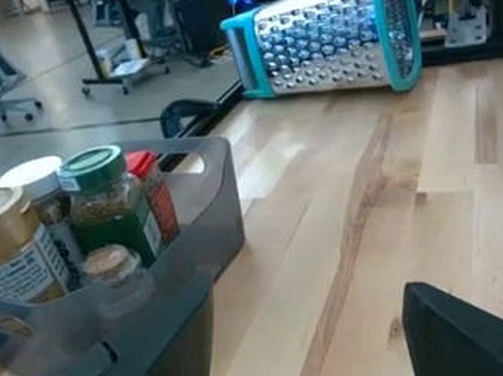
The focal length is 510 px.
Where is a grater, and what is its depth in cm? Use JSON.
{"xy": [330, 27], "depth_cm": 59.1}
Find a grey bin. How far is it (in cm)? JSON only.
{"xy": [127, 294], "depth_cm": 29.3}
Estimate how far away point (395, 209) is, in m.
0.40
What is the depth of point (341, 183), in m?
0.46
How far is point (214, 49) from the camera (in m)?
4.62
